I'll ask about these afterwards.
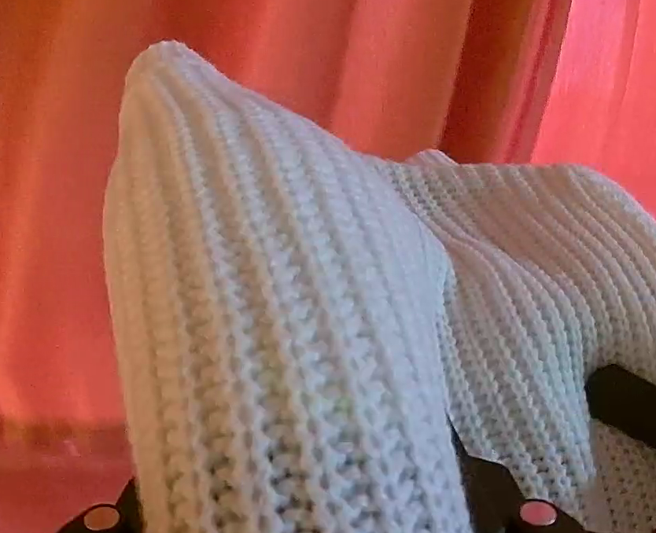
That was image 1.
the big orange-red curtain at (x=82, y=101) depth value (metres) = 0.40
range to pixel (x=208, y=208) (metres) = 0.11
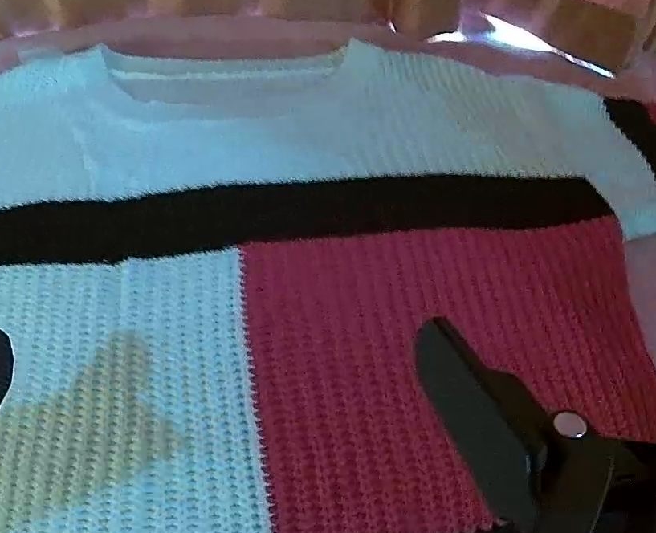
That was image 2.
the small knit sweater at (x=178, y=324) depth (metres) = 0.23
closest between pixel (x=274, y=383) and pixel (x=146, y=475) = pixel (x=146, y=475)
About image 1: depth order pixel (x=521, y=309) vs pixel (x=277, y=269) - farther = pixel (x=521, y=309)
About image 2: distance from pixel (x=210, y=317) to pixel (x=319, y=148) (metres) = 0.14
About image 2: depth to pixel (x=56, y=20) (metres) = 0.34
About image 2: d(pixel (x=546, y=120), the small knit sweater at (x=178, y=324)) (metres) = 0.32
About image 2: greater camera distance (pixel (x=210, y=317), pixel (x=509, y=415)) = pixel (x=210, y=317)
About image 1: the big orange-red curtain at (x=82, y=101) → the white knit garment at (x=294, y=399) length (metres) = 0.44
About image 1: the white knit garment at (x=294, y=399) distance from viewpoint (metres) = 0.08
